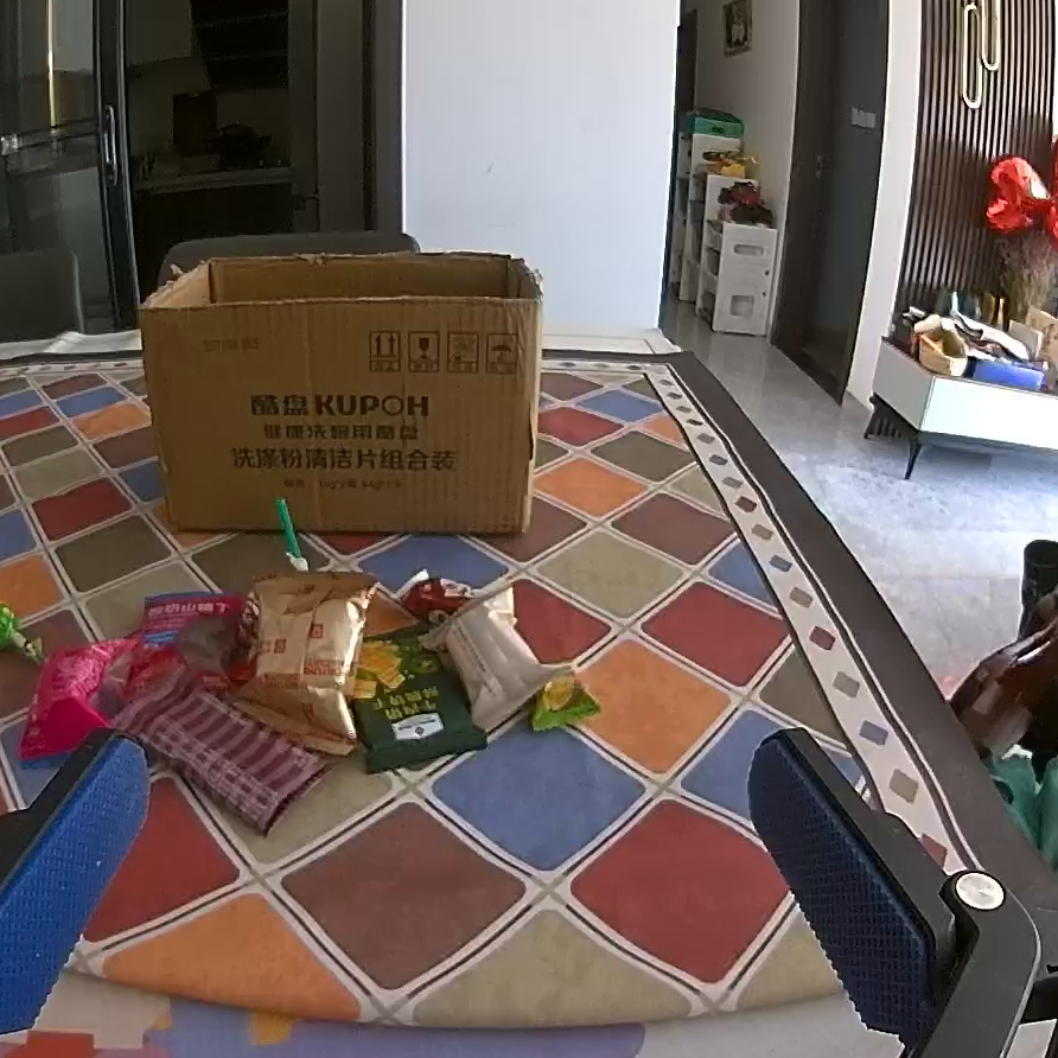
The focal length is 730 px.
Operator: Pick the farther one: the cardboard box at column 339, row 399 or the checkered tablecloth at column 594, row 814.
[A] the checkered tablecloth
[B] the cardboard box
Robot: [B] the cardboard box
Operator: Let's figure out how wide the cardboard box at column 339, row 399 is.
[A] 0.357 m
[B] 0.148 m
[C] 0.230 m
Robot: [C] 0.230 m
